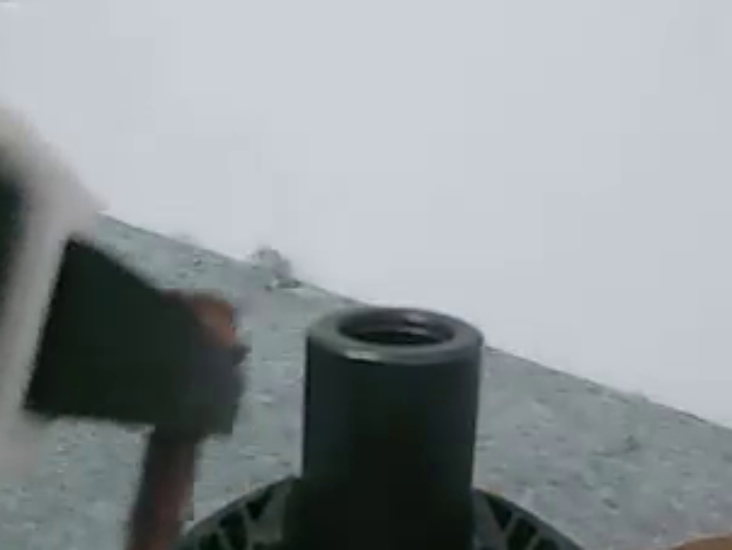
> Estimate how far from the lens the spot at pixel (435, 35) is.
53.8cm.
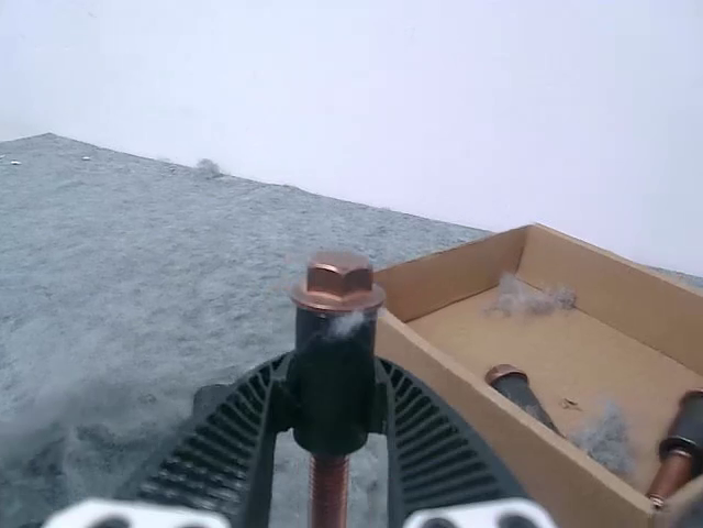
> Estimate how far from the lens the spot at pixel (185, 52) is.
53.2cm.
